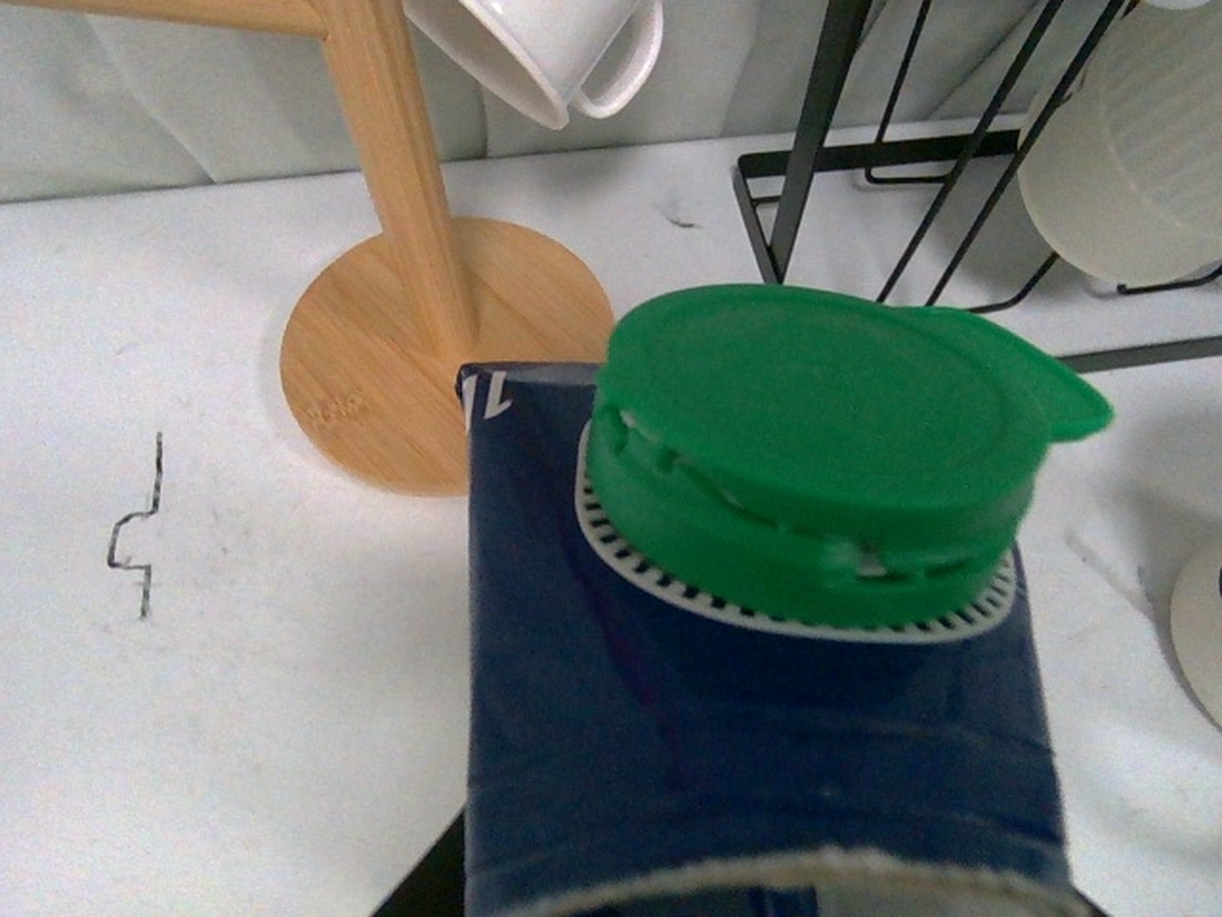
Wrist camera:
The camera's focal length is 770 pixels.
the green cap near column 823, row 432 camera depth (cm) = 6
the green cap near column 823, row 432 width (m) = 0.04
